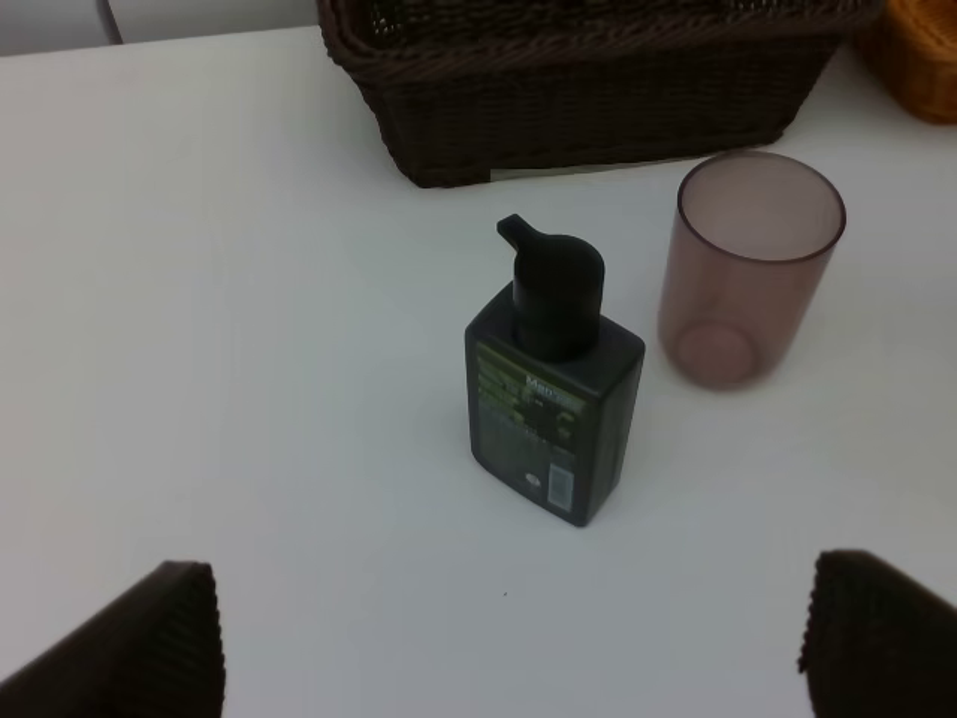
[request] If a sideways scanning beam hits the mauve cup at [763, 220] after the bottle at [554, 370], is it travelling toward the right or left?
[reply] Right.
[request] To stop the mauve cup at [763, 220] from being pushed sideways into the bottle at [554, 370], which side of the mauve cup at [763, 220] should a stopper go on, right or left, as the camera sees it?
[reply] Left.
